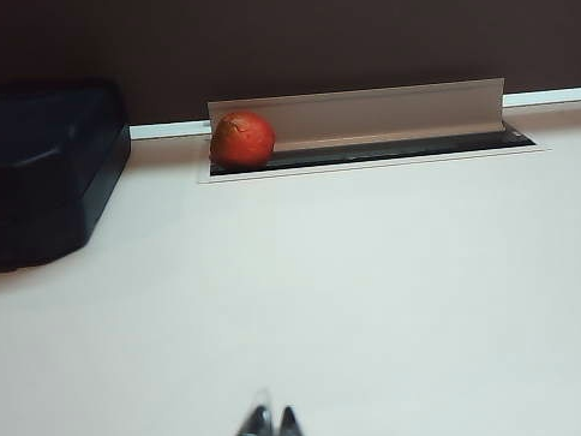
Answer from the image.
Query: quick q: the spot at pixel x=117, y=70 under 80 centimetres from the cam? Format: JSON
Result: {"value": true}
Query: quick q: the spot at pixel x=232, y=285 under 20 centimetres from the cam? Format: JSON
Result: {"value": false}
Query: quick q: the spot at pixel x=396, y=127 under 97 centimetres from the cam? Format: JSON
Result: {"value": true}
